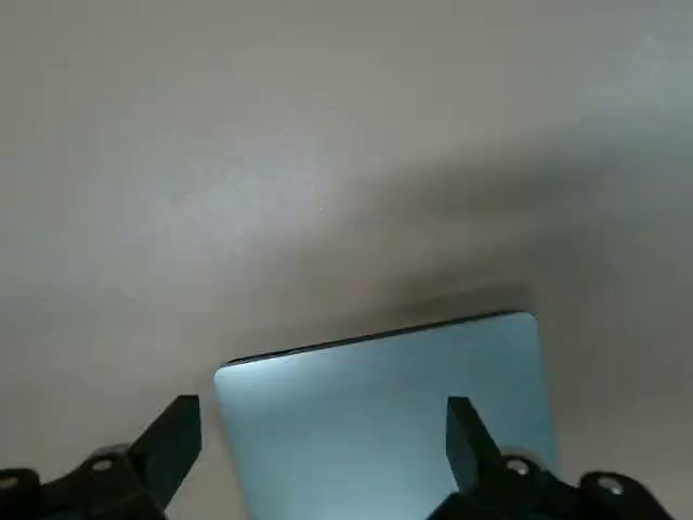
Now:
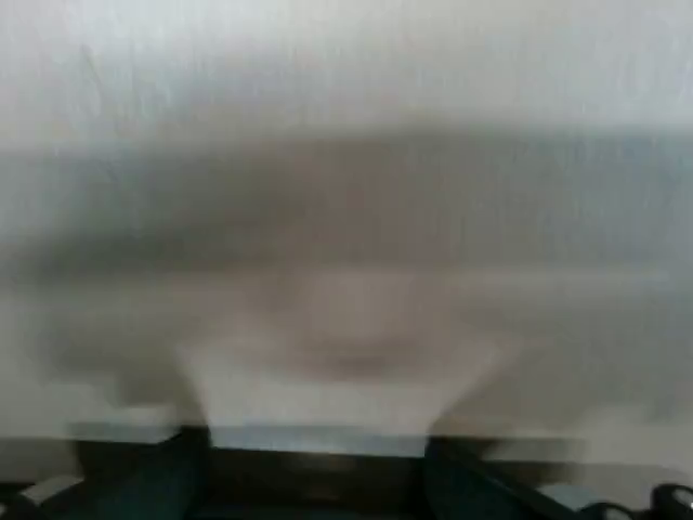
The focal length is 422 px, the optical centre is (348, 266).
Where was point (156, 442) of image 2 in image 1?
on the gripper
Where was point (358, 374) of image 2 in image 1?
out of view
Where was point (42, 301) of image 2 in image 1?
out of view
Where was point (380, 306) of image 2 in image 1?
out of view
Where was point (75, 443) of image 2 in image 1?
out of view
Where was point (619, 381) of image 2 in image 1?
out of view
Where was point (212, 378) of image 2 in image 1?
out of view
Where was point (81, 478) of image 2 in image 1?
on the gripper
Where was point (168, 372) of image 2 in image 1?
out of view
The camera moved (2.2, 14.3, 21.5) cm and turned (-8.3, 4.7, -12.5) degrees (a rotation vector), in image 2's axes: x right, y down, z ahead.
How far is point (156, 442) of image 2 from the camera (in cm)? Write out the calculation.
Same point in image 1: it moves with the camera, so can't triangulate
Depth ~ 11.0 cm
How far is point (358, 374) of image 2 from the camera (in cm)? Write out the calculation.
Same point in image 1: out of view, so can't triangulate
Depth ~ 11.2 cm
